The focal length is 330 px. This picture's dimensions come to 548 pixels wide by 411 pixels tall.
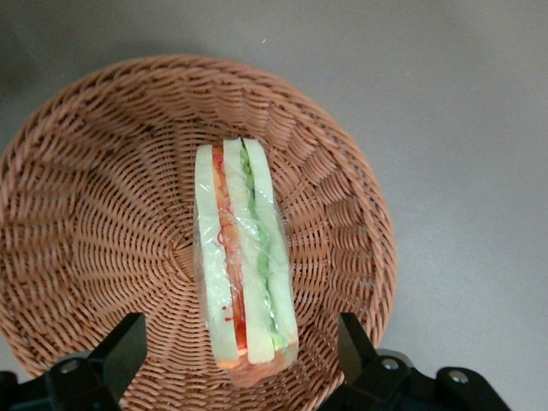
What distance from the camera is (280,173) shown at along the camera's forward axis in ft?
0.843

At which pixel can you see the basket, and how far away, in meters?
(104, 189), 0.264 meters

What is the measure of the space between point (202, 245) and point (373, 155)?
16.2 centimetres

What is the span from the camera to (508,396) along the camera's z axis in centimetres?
29.9

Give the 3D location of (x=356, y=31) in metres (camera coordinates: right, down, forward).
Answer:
(0.063, -0.140, 0.258)

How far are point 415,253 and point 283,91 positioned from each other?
175 millimetres

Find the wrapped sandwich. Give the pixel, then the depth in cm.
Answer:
[244,266], 17.5 cm

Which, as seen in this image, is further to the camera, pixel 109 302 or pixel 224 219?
pixel 109 302

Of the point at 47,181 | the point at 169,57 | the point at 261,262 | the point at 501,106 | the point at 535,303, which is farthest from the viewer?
the point at 535,303

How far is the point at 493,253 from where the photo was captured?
281mm

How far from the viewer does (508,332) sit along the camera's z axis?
0.953ft

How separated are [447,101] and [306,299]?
0.640ft

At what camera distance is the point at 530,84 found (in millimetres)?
261

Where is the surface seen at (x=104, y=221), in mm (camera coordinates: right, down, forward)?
(-139, 9, 267)

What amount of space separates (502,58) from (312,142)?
0.561ft

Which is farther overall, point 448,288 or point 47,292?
point 448,288

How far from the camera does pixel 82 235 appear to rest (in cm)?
27.1

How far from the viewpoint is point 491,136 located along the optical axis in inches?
10.52

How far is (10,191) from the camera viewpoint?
8.98 inches
